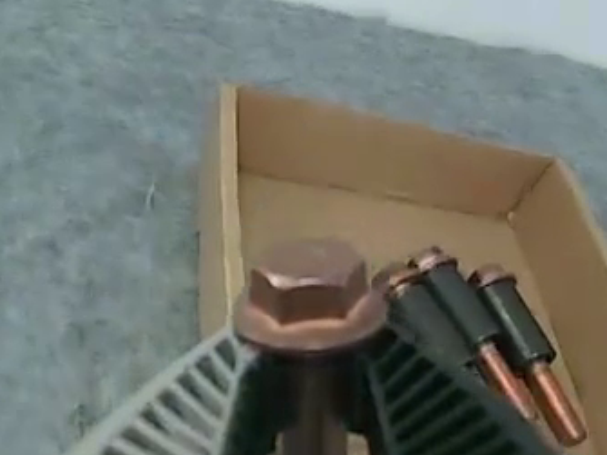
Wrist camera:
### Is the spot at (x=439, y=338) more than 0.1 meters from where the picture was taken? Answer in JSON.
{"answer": true}

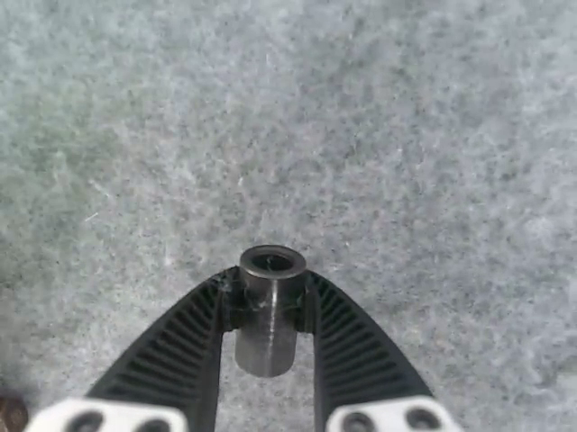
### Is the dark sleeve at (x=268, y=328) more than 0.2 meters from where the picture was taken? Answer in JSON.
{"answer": false}

